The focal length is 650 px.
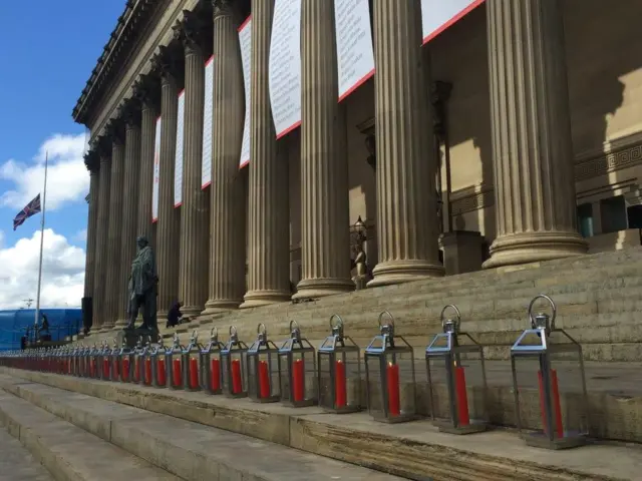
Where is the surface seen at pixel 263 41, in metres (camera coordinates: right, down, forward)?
(-1.89, -6.53, 21.42)

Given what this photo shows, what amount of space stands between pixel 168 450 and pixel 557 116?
914cm

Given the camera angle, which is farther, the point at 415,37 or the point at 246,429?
the point at 415,37

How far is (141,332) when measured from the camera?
18625mm

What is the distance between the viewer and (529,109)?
11461mm

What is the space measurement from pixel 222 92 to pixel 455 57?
28.8 feet

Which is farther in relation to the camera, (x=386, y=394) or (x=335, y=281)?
(x=335, y=281)

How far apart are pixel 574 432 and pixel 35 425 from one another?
24.8ft

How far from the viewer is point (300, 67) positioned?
18.7 meters

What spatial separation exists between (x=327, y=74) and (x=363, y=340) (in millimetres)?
9138

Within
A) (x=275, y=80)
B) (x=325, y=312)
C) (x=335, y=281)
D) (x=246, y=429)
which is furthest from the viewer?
(x=275, y=80)

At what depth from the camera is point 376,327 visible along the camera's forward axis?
11203 millimetres

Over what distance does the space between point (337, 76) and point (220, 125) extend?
26.1 feet

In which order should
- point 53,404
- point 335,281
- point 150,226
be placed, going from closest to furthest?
point 53,404
point 335,281
point 150,226

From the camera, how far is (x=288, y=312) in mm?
16047

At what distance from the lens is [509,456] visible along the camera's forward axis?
3.07 metres

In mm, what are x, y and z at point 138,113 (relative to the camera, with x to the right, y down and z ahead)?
(-10398, -7247, 37312)

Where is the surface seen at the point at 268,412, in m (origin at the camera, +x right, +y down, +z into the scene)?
(-0.43, 1.41, 5.34)

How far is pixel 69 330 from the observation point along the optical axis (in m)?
58.4

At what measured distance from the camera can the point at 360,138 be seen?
88.3ft

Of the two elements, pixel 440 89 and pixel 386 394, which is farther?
pixel 440 89

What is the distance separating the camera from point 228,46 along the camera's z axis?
25.1 meters

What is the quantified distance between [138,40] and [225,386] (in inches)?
1283
